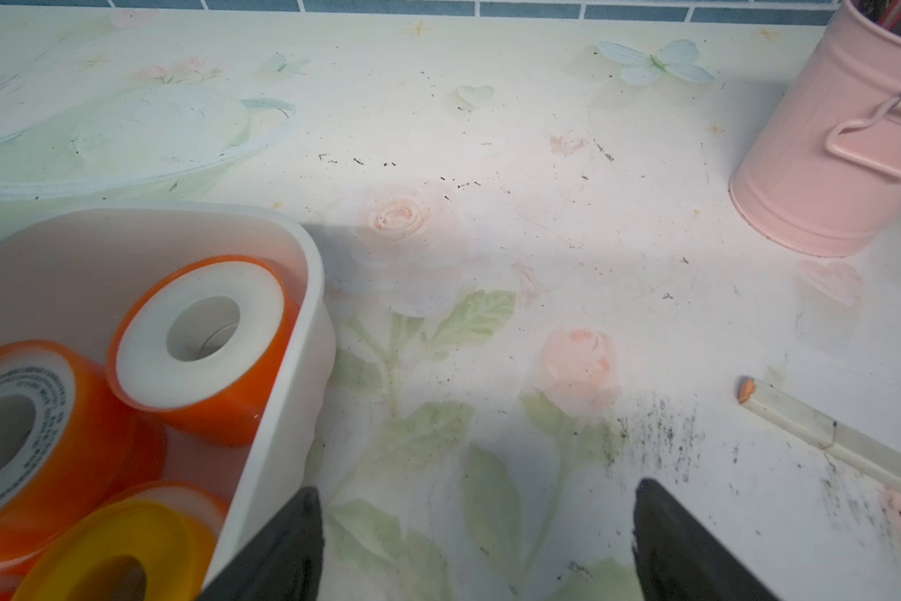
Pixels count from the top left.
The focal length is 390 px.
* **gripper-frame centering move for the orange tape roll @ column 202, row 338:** Left 12.8 cm, down 2.0 cm
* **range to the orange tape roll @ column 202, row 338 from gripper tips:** 15.8 cm
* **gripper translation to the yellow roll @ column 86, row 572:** Left 12.6 cm, down 5.0 cm, forward 1.0 cm
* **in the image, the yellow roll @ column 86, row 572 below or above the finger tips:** Below
